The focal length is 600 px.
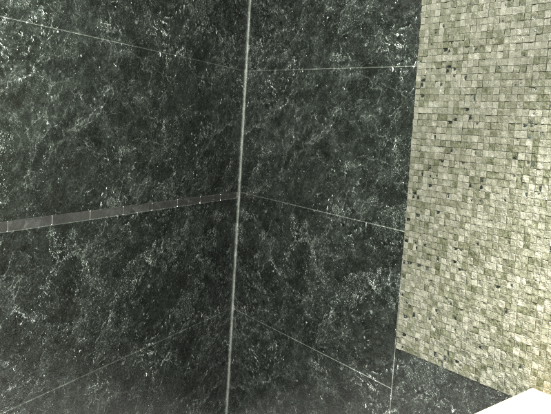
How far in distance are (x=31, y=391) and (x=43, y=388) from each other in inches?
1.6

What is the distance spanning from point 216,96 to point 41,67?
34.4 inches

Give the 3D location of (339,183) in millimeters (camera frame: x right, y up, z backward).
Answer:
(241, 89, -2251)

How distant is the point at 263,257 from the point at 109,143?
887mm

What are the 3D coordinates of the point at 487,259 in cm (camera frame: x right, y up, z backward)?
(62, -16, -171)

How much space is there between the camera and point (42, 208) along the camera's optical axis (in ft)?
6.18

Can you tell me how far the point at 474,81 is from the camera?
5.66 feet

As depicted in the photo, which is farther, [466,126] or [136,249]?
[136,249]

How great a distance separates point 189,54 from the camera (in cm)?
239

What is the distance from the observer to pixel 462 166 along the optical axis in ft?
5.83

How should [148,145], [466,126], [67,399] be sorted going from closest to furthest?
[466,126] → [67,399] → [148,145]

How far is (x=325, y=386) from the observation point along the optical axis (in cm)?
236

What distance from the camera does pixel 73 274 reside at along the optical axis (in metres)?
2.02

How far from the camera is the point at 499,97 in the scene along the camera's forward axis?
166 cm

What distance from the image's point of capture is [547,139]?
1541 mm

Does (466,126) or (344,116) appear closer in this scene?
(466,126)

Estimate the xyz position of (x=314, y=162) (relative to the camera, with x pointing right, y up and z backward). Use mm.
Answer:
(156, 175, -2367)

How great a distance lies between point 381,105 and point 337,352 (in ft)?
3.08

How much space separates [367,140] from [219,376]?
4.59 feet

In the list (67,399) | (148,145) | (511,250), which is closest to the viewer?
(511,250)

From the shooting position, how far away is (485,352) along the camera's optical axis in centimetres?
173

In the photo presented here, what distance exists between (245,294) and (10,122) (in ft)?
4.46

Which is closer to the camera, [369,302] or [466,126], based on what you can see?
[466,126]
